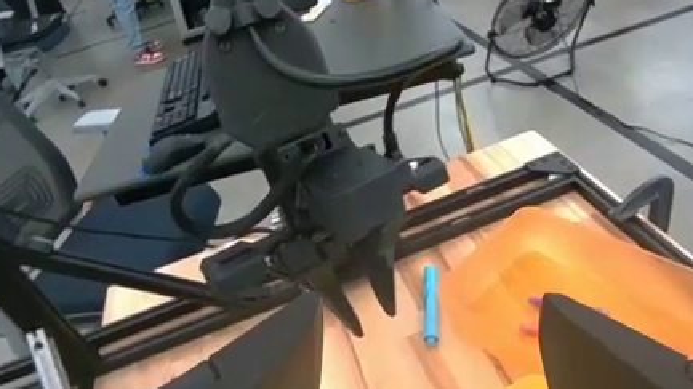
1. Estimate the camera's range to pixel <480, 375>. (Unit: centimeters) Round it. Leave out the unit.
55
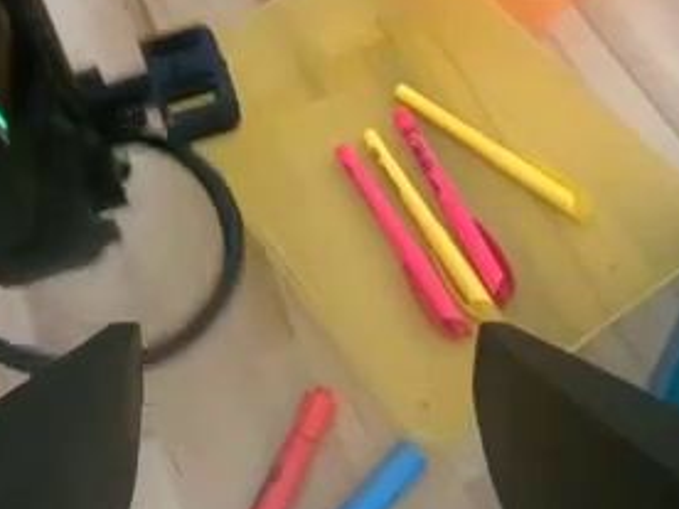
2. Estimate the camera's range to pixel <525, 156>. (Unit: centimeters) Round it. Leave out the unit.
49
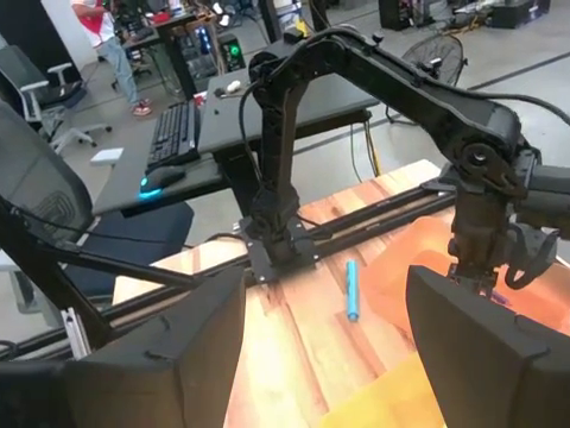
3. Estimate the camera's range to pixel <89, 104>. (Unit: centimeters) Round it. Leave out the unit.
505
